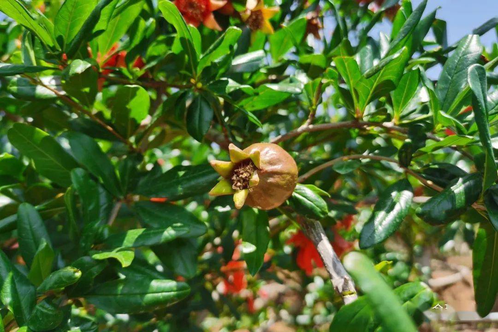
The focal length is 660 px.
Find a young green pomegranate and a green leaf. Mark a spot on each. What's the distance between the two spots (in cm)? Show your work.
Young green pomegranate: at (257, 175), depth ≈ 36.9 cm
Green leaf: at (137, 295), depth ≈ 37.0 cm
Offset across the image ≈ 9.5 cm
Depth offset = 37.0 - 36.9 = 0.1 cm
Straight-line distance = √(offset across the image² + depth offset²) = √(9.5² + 0.1²) = 9.5 cm
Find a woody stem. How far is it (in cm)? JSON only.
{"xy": [330, 261], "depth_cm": 36.1}
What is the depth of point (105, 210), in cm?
43.2
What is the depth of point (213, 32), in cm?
48.2
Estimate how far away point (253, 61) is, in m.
0.440
